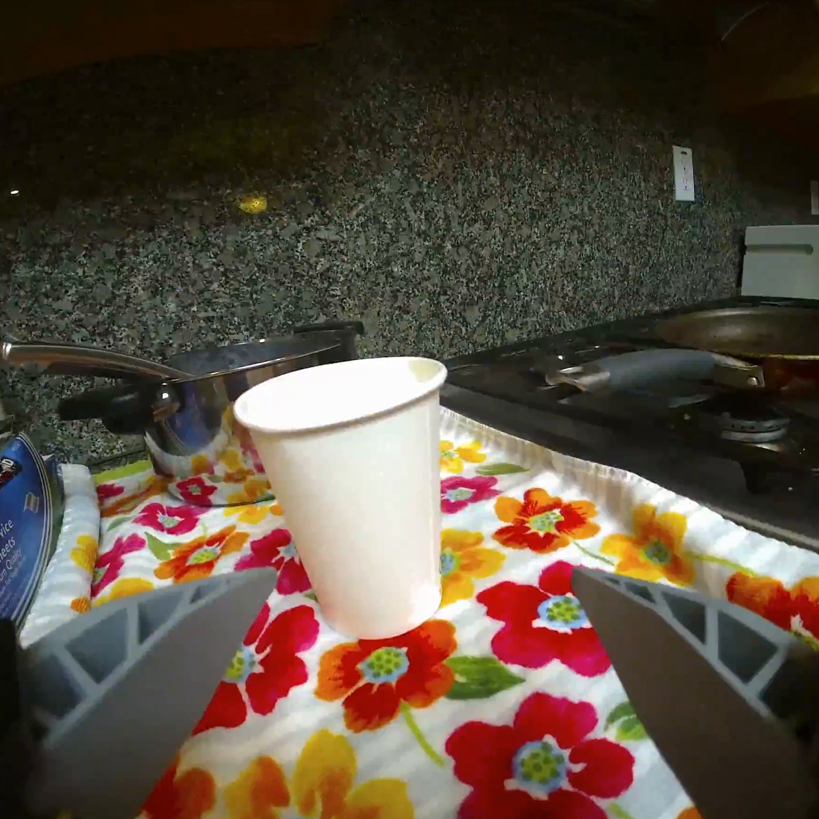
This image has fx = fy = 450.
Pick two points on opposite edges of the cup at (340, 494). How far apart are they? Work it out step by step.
Actual size ≈ 12.5 cm
Endpoints: (340, 362), (340, 632)
Apparent size = 632 - 362 = 270 px
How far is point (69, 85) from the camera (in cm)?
38.0
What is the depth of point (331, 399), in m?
0.213
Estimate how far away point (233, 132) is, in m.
0.481
